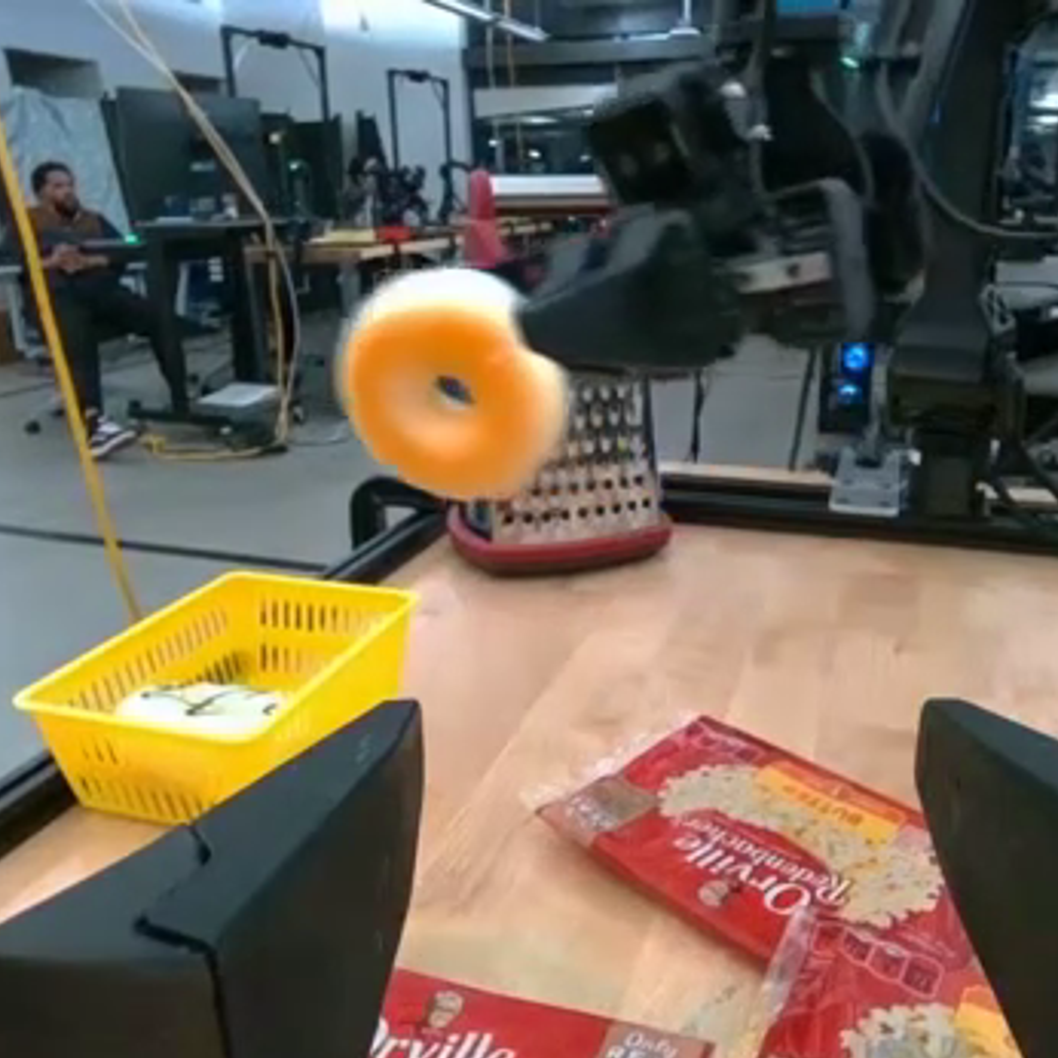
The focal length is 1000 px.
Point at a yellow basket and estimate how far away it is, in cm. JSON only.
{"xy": [285, 637], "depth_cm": 51.6}
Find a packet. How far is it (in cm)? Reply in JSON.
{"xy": [756, 839], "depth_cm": 37.0}
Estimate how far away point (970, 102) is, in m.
0.618
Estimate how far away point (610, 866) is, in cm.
37.6
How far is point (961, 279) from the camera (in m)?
0.657
